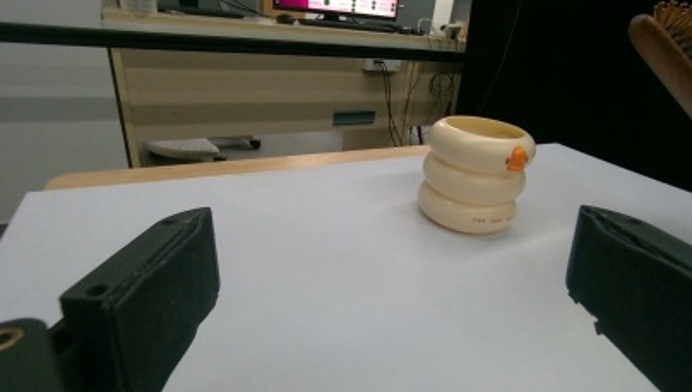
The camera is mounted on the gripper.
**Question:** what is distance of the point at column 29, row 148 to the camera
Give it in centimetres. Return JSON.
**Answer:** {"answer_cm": 118.6}

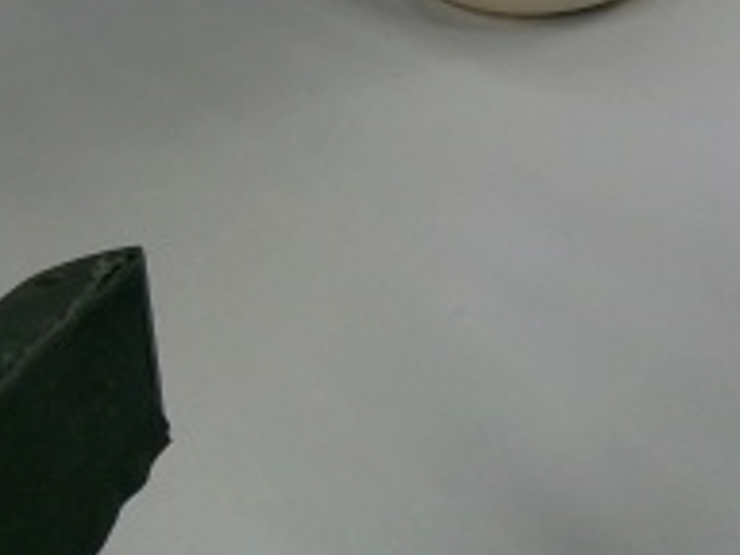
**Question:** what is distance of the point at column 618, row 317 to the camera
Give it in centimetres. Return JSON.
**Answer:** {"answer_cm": 18.5}

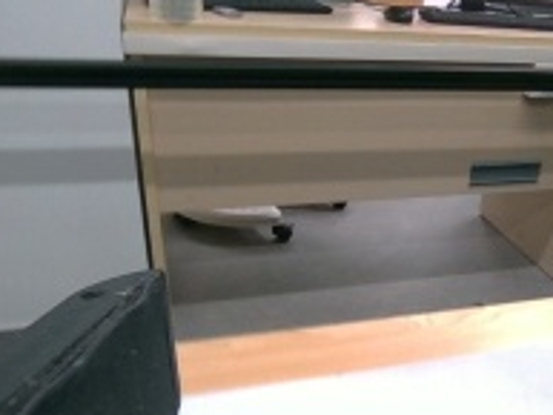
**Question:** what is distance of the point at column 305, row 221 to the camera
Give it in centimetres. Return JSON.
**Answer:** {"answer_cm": 219.9}

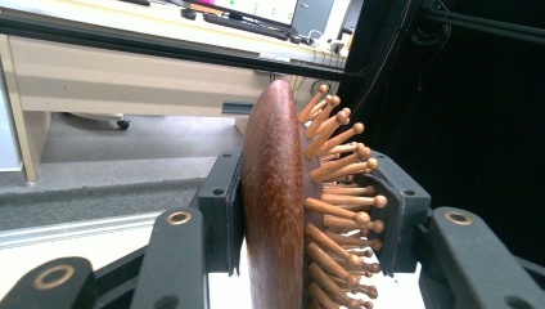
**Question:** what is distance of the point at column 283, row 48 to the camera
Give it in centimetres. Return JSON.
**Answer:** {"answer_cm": 132.5}

